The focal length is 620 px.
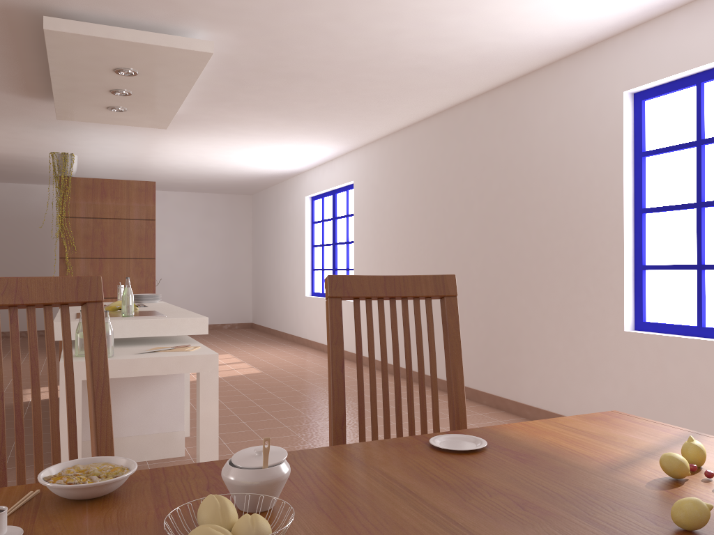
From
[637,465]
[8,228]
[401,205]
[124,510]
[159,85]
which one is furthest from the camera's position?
[8,228]

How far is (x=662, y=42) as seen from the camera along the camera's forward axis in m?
3.45

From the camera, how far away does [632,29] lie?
3.64 meters

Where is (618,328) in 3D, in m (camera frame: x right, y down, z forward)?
(1.58, 0.37, 3.73)

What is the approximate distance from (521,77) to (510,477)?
407 centimetres

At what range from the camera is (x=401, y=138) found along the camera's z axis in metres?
6.24

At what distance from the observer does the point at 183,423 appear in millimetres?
3566

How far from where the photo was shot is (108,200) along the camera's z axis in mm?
6216

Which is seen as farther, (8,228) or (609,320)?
(8,228)

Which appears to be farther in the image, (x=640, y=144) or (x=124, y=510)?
(x=640, y=144)

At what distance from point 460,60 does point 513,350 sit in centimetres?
213

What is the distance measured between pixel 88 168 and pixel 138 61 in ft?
17.7

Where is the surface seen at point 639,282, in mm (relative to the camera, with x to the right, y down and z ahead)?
(1687, 90, 3698)

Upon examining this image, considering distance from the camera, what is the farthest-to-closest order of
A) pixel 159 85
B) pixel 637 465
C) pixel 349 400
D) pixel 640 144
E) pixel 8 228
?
pixel 8 228 > pixel 349 400 > pixel 159 85 > pixel 640 144 > pixel 637 465

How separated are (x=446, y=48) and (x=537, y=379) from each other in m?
2.35

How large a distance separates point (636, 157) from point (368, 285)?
285cm

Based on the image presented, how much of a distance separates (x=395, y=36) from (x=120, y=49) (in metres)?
1.62

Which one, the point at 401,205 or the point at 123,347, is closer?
the point at 123,347

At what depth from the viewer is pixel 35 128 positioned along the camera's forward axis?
6.17m

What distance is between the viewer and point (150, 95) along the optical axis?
4520 millimetres

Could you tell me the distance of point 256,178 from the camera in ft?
31.3

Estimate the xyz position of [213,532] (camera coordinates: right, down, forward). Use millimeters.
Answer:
(-162, 300, 698)

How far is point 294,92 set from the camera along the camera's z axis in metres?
4.93
